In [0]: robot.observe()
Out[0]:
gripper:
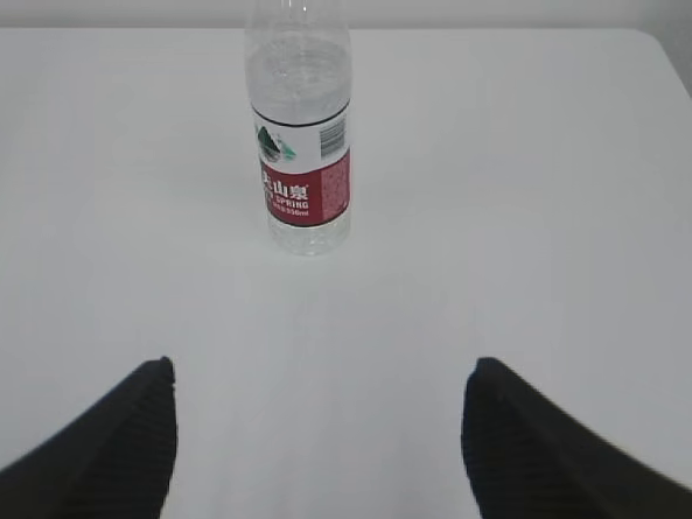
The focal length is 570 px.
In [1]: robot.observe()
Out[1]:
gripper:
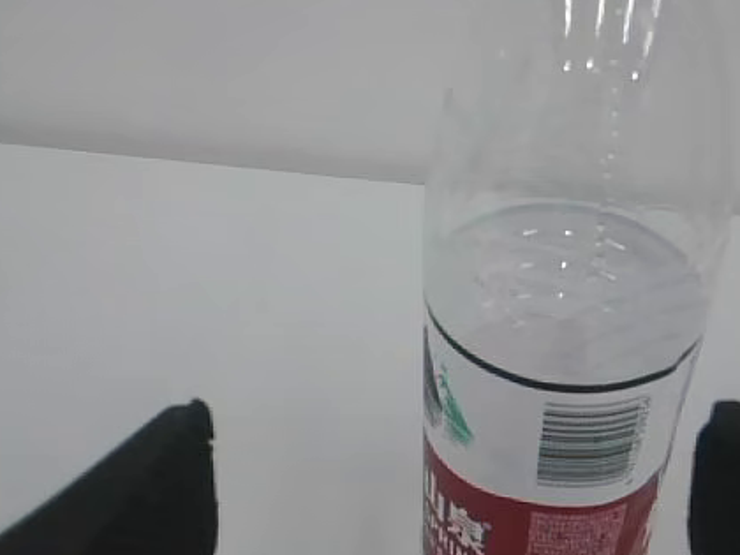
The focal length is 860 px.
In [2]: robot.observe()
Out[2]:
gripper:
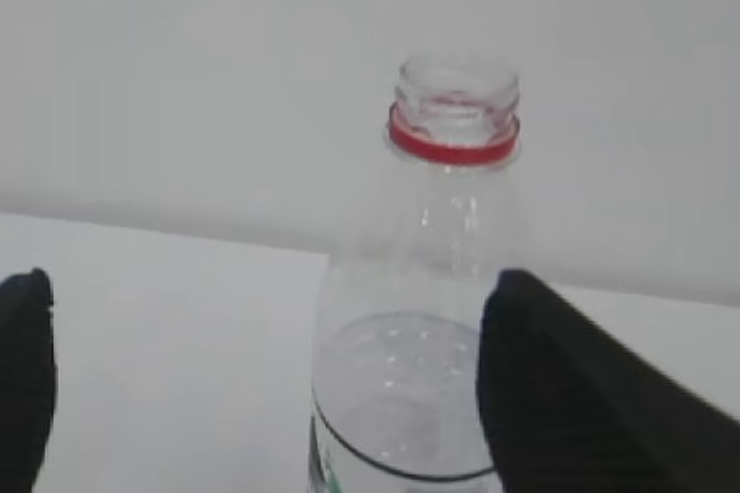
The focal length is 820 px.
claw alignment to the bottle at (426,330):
right: 4.3 centimeters / down: 6.0 centimeters
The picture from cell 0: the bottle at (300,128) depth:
33.8 centimeters
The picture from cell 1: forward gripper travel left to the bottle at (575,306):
4.6 centimeters
